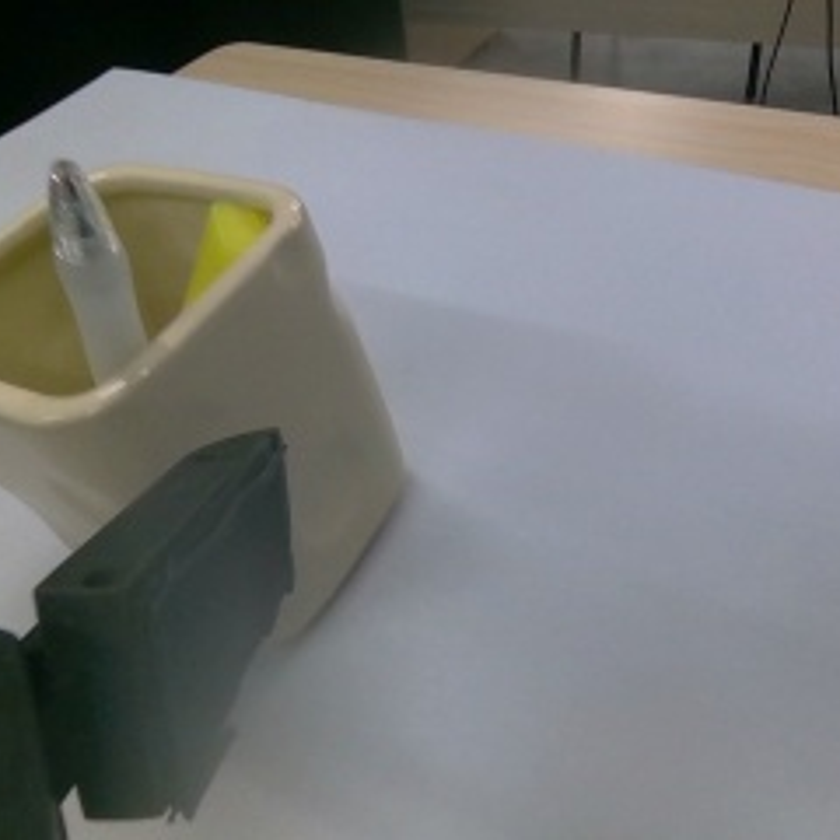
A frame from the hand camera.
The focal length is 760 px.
Input: Would the pen at 92,267 make it through a 1 inch-wide passage? (yes/no)
Output: yes
Input: Which object has the greater depth, the pen at 92,267 or the cup at 253,362?
Output: The cup, it's more distant.
